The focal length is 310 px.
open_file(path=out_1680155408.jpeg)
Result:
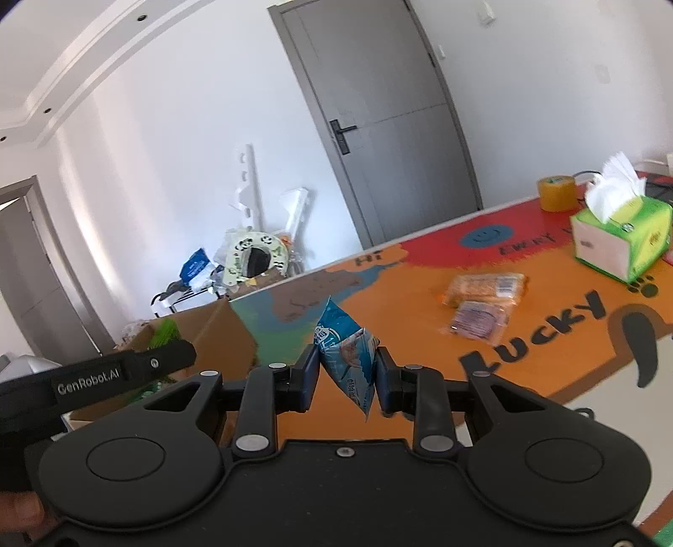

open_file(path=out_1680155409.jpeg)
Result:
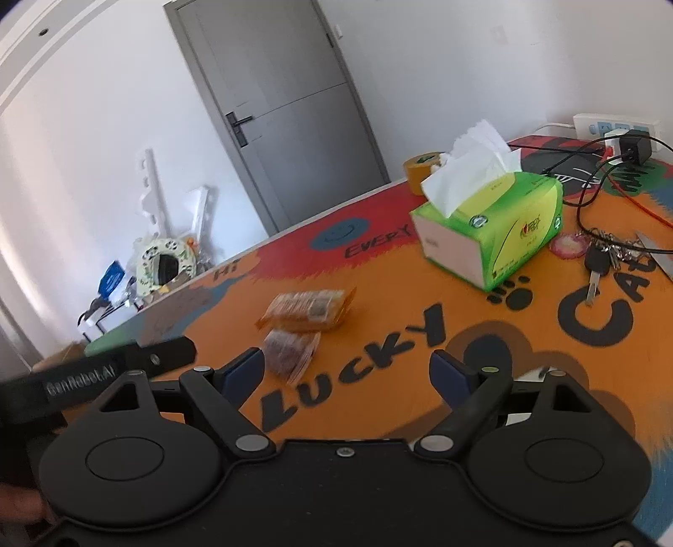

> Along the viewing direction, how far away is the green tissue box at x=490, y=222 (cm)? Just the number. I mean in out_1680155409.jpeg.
22.5
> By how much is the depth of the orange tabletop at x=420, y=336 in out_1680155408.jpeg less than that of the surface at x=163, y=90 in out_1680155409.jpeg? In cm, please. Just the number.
105.7
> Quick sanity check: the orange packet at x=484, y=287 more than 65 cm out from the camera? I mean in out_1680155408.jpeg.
Nope
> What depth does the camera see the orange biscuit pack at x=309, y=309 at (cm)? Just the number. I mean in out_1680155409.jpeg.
28.9
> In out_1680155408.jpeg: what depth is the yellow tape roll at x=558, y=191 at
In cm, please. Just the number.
44.4
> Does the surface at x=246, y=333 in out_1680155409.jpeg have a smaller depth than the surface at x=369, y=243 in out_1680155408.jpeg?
Yep
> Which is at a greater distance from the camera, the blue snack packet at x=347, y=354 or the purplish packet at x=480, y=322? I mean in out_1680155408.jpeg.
purplish packet
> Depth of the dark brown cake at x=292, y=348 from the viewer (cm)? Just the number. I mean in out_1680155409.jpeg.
25.7
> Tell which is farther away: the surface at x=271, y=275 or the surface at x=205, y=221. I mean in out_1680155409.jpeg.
surface at x=205, y=221
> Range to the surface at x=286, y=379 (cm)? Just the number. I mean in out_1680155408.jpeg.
9.9
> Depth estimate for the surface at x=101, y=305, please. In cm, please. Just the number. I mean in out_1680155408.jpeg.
216.8
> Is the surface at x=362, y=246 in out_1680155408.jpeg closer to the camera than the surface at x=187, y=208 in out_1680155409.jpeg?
Nope
